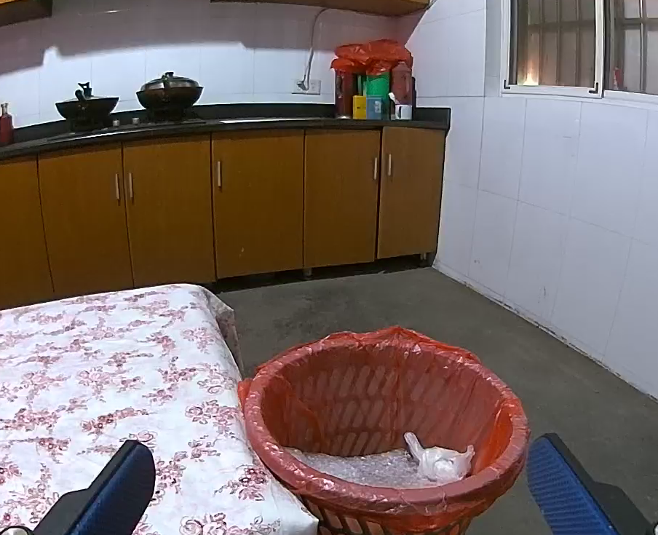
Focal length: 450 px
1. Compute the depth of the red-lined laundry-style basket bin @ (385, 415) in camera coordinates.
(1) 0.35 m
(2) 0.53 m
(2) 0.53 m
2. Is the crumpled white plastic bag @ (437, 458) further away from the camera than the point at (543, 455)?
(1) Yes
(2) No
(1) Yes
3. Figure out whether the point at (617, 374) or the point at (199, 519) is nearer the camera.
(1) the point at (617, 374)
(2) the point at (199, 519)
(2) the point at (199, 519)
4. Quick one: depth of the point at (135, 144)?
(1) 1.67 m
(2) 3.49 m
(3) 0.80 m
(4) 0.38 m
(1) 1.67 m
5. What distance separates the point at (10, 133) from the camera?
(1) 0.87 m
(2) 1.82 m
(2) 1.82 m
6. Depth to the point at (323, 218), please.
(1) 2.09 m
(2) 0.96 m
(1) 2.09 m
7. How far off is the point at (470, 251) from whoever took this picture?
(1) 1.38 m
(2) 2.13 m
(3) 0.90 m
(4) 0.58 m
(2) 2.13 m
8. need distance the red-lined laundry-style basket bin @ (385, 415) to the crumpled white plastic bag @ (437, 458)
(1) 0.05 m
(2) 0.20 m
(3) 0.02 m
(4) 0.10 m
(4) 0.10 m
